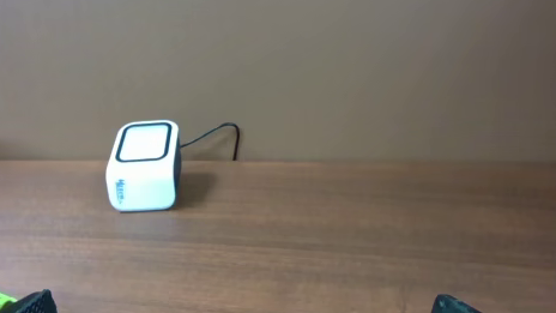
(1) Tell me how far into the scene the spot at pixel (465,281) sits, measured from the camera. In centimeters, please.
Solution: 37.2
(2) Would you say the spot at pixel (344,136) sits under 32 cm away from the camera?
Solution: Nope
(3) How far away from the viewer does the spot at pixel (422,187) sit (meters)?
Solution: 0.541
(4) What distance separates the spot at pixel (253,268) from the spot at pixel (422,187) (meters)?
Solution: 0.274
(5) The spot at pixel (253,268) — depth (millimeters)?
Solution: 392
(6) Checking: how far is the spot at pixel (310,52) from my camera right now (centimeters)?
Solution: 56.4
